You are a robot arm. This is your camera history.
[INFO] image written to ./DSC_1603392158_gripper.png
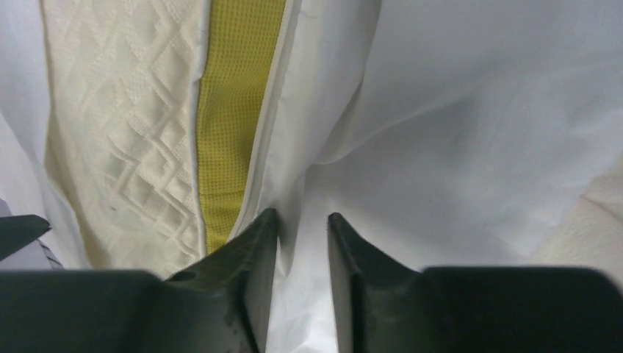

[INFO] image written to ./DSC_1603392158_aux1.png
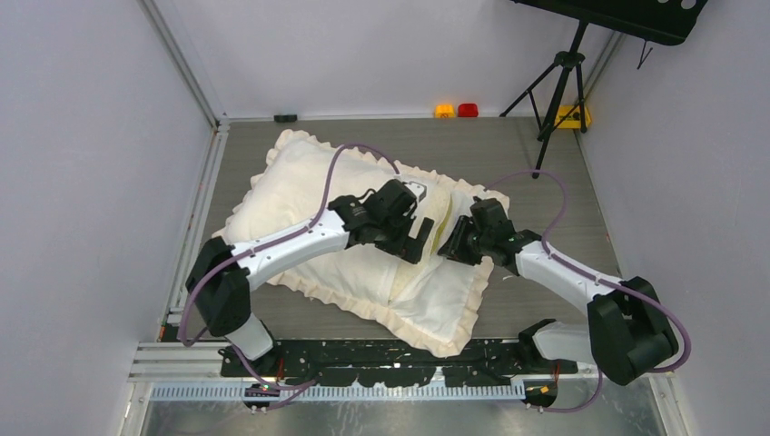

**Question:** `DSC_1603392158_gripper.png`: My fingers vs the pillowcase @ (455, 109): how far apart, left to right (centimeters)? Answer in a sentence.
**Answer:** With respect to the gripper tips, the lateral displacement of the pillowcase @ (455, 109) is 6 centimeters right.

